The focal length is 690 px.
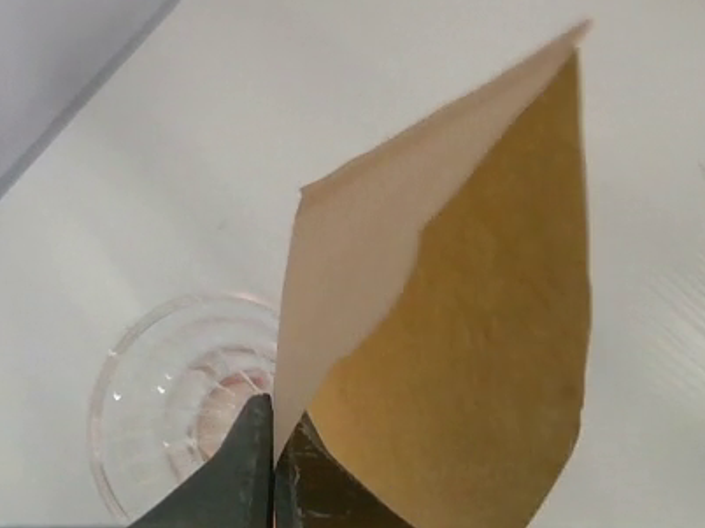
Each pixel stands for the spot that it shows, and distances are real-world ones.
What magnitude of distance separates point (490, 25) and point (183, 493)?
46.4cm

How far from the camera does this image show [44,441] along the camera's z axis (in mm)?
497

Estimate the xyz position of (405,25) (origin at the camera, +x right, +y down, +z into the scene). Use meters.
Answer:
(0.036, -0.169, 0.510)

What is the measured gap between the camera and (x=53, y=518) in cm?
48.0

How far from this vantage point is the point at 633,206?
17.34 inches

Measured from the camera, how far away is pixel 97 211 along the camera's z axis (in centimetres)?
53.7

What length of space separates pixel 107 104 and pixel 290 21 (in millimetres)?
164

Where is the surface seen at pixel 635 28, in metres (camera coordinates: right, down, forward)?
(0.178, -0.148, 0.469)

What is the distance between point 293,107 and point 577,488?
1.058 feet

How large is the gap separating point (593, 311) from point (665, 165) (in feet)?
0.325

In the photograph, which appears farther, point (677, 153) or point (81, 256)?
point (81, 256)

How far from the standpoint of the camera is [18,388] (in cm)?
51.5

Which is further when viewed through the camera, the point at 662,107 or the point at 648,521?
the point at 662,107

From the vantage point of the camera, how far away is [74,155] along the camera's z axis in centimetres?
55.7

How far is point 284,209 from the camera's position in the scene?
1.631 ft

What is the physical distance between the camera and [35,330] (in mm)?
524

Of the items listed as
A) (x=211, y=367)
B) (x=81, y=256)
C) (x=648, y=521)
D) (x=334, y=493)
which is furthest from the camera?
(x=81, y=256)
